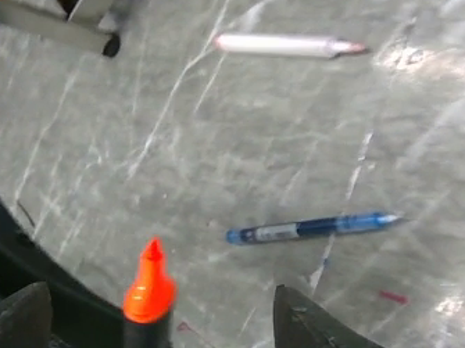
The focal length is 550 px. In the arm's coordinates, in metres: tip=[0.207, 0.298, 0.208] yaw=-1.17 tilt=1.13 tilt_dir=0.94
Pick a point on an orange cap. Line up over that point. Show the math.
Orange cap: at (150, 296)
Going straight down, the gripper lands at: (451, 271)
Offset right in the picture ~ -0.036 m
Offset up in the picture ~ -0.003 m
Picture right, in the arm's axes = (cos(yaw), sin(yaw)) = (cos(-1.17), sin(-1.17)) = (0.390, -0.921)
Picture up, in the arm's axes = (-sin(yaw), cos(yaw)) = (0.921, 0.390)
Move = offset right * picture right + offset up * picture up = -0.036 * (0.390, -0.921) + (-0.003) * (0.921, 0.390) = (-0.017, 0.032) m
Target = tip + move = (0.207, 0.298) + (-0.017, 0.032) = (0.190, 0.330) m
Distance to move = sqrt((-0.017)**2 + 0.032**2) = 0.036 m
Lined up before the move (within 0.02 m)? 0.036 >= 0.02, so no
